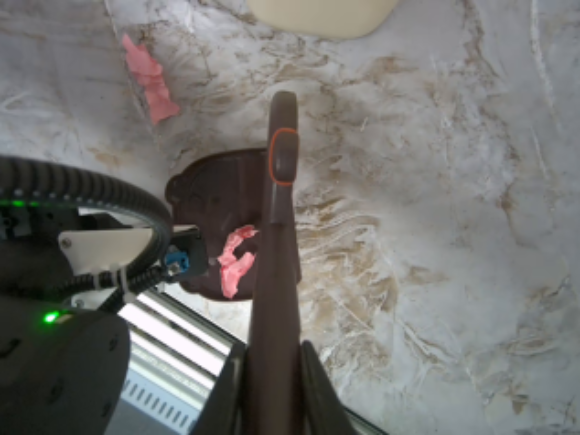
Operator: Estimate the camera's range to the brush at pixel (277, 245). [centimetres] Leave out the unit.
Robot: 13.5
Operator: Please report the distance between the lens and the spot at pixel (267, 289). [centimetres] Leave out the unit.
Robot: 10.6
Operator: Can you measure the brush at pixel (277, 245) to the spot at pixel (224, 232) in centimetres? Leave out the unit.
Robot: 16.4
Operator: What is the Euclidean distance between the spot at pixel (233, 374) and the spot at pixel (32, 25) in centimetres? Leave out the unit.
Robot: 44.4
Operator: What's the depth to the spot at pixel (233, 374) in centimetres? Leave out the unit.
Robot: 7.4
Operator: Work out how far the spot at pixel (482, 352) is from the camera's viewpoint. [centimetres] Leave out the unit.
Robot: 35.7
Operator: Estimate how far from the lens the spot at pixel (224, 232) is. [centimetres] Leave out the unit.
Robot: 28.3
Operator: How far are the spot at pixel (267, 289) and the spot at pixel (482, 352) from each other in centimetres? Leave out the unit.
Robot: 39.6
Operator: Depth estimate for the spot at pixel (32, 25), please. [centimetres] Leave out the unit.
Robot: 27.2
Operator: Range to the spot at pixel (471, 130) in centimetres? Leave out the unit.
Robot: 33.8
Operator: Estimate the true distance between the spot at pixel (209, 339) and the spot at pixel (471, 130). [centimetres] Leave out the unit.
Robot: 43.0
